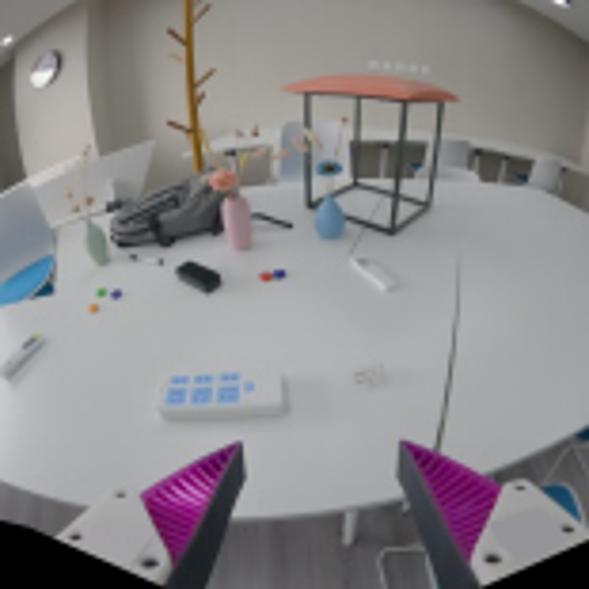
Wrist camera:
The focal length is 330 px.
**Question:** Point (x=412, y=127) — depth (cm)?
**Answer:** 290.5 cm

**Question:** How far off is point (x=305, y=503) from whoever took this picture (cm)?
**Answer:** 38.3 cm

**Question:** So how far away from us is point (x=283, y=549) in this picture (cm)?
**Answer:** 92.2 cm

